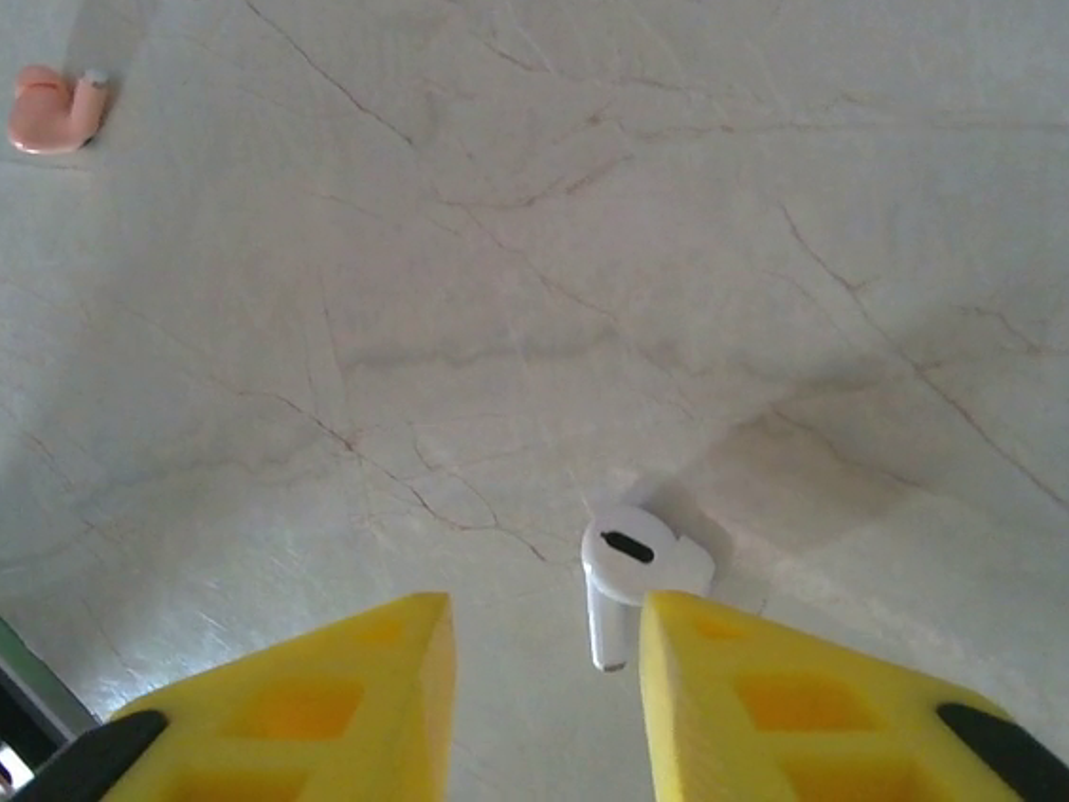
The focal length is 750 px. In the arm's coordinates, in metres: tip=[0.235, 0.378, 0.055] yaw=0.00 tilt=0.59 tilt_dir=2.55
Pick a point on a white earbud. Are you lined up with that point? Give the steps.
White earbud: pixel (632, 556)
Spot straight below the gripper: (639, 541)
Gap right in the image ≈ 0.000 m
Gap up in the image ≈ -0.002 m
Image right, in the arm's axes = (cos(yaw), sin(yaw)) = (cos(0.00), sin(0.00)) = (1.000, 0.000)
Image up, in the arm's axes = (-sin(yaw), cos(yaw)) = (0.000, 1.000)
Move = gap right * image right + gap up * image up = 0.000 * (1.000, 0.000) + (-0.002) * (0.000, 1.000) = (0.000, -0.002) m
New position = tip + move = (0.235, 0.378) + (0.000, -0.002) = (0.235, 0.376) m
Length of the move = sqrt(0.000^2 + (-0.002)^2) = 0.002 m
Lined up (within 0.02 m)? 0.002 < 0.02, so yes
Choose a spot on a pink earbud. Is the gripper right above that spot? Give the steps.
Pink earbud: pixel (55, 120)
Spot straight below the gripper: (639, 541)
Gap right in the image ≈ -0.158 m
Gap up in the image ≈ 0.080 m
Image right, in the arm's axes = (cos(yaw), sin(yaw)) = (cos(0.00), sin(0.00)) = (1.000, 0.000)
Image up, in the arm's axes = (-sin(yaw), cos(yaw)) = (0.000, 1.000)
Move = gap right * image right + gap up * image up = -0.158 * (1.000, 0.000) + 0.080 * (0.000, 1.000) = (-0.158, 0.080) m
New position = tip + move = (0.235, 0.378) + (-0.158, 0.080) = (0.077, 0.458) m
Length of the move = sqrt((-0.158)^2 + 0.080^2) = 0.177 m
Lined up (within 0.02 m)? 0.177 >= 0.02, so no
